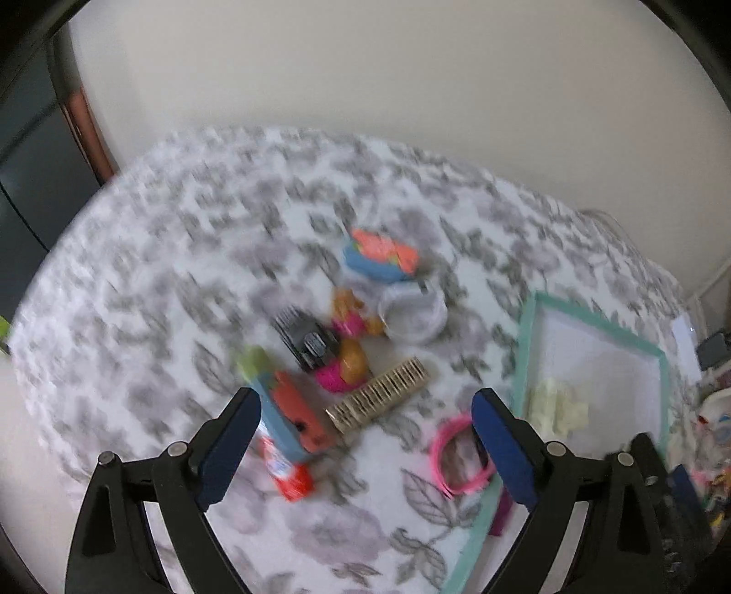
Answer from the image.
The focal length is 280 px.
Width-wise, the black comb near (306, 341) comes in at 32 mm.
The black comb near (306, 341) and the ribbed tan comb near (379, 400) sit about 69 mm from each other.
